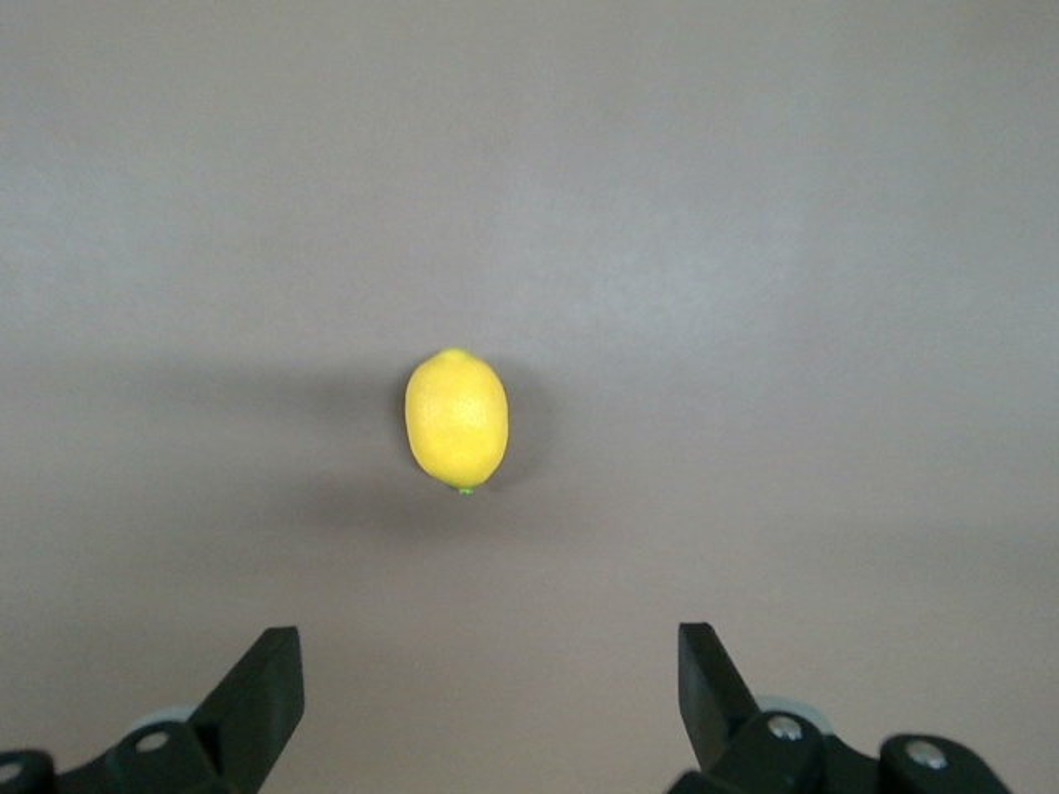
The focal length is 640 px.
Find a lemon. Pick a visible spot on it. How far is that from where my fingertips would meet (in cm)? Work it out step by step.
Where the fingertips would meet: pixel (491, 632), depth ≈ 16.4 cm
Lemon: pixel (454, 396), depth ≈ 36.0 cm
Forward = object depth - fingertip depth = 36.0 - 16.4 = 19.6 cm
Right of the fingertips ≈ -3.4 cm
Down from the fingertips ≈ -6.2 cm
Distance = sqrt(forward^2 + right^2 + down^2) = sqrt(19.6^2 + (-3.4)^2 + (-6.2)^2) = 20.8 cm
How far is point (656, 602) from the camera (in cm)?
43.0
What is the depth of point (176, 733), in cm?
10.6
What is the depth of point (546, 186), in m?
0.398
